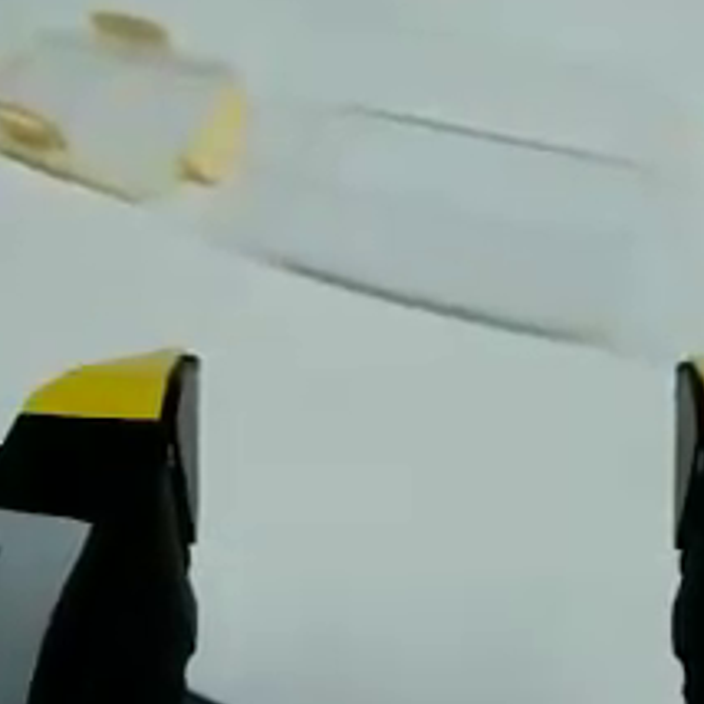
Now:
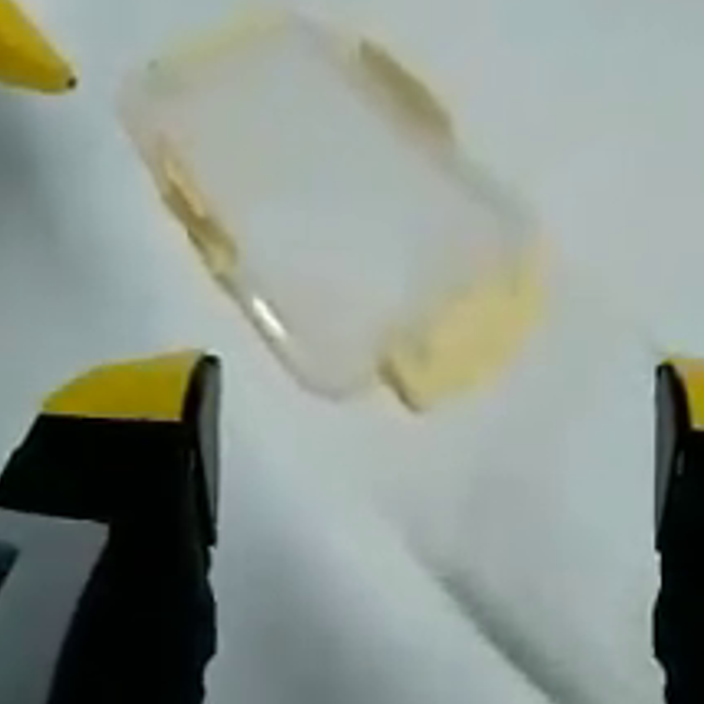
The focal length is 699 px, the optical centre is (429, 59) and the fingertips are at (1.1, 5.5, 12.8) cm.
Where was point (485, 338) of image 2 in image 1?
[235, 136]
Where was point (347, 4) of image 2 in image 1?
[76, 14]
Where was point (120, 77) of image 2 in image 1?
out of view
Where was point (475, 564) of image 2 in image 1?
[295, 250]
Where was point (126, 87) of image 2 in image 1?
out of view
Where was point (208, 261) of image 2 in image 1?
[48, 169]
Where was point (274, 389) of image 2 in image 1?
[116, 212]
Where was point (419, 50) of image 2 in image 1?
[132, 18]
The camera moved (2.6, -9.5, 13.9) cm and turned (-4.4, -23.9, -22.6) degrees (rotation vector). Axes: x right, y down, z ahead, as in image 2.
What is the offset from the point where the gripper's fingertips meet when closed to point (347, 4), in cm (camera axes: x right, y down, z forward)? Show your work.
In image 1: (76, 14)
Lens distortion: too large to triangulate
Depth: about 36.7 cm
Right of the camera = (x - centre x) * depth / focal length = (347 - 429) * 36.7 / 699 = -4.3 cm
Down from the camera = (y - centre y) * depth / focal length = (4 - 59) * 36.7 / 699 = -2.9 cm
Offset = (right, down, depth) - fingertips = (-4.3, -2.9, 36.7) - (1.1, 5.5, 12.8) = (-5.4, -8.4, 23.9) cm
Between the fingers? no
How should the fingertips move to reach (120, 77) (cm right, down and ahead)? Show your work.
In image 1: out of view, so can't triangulate
Depth: about 31.3 cm
Right of the camera: about -14.9 cm
Down from the camera: about 0.9 cm
Offset = (right, down, depth) - fingertips = (-14.9, 0.9, 31.3) - (1.1, 5.5, 12.8) = (-16.0, -4.6, 18.5) cm
Between the fingers? no
